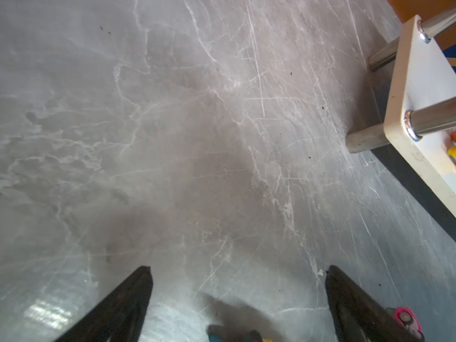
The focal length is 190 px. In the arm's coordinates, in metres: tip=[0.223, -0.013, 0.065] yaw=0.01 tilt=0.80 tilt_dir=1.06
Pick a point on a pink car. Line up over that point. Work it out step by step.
Pink car: pixel (405, 318)
Spot straight below the gripper: (202, 254)
Error right in the image: about 0.208 m
Error up in the image: about -0.073 m
Image right, in the arm's axes = (cos(yaw), sin(yaw)) = (cos(0.01), sin(0.01)) = (1.000, 0.010)
Image up, in the arm's axes = (-sin(yaw), cos(yaw)) = (-0.010, 1.000)
Move = error right * image right + error up * image up = 0.208 * (1.000, 0.010) + (-0.073) * (-0.010, 1.000) = (0.209, -0.071) m
Goal = tip + move = (0.223, -0.013) + (0.209, -0.071) = (0.432, -0.084) m
Length of the move = sqrt(0.209^2 + (-0.071)^2) = 0.221 m
Lined up before moving (within 0.02 m)? 0.221 >= 0.02, so no
